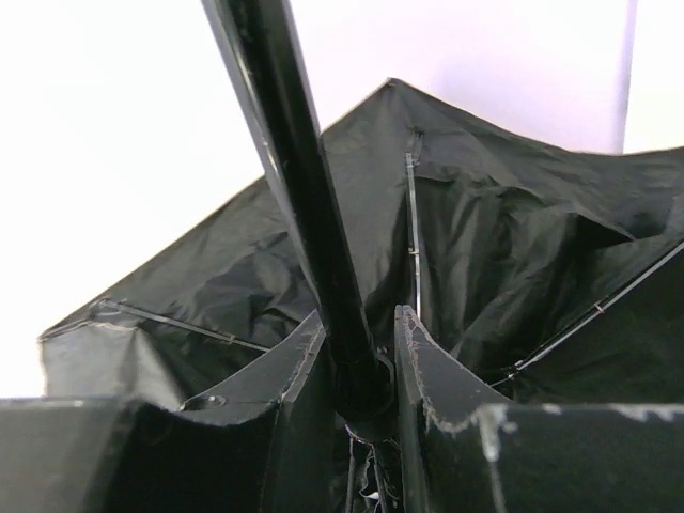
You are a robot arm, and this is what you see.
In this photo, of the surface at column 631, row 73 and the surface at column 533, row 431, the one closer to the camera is the surface at column 533, row 431.
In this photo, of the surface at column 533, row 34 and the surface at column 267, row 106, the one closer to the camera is the surface at column 267, row 106.
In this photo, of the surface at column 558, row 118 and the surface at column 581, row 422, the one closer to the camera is the surface at column 581, row 422.
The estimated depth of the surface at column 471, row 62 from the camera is 56.7 centimeters.
